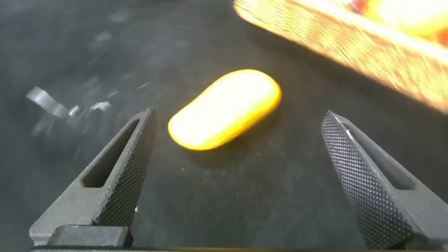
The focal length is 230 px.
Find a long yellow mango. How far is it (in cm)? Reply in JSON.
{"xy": [225, 108], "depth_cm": 22.6}
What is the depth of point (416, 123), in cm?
23.6
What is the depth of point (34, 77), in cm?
32.0
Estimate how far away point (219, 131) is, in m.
0.224
